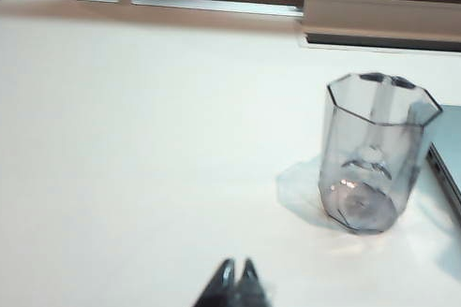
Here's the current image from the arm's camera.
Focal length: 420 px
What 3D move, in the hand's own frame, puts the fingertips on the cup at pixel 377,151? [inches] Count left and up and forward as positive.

(-2.9, -3.4, 6.8)

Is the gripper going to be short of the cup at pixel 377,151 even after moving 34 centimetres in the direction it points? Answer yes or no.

No.

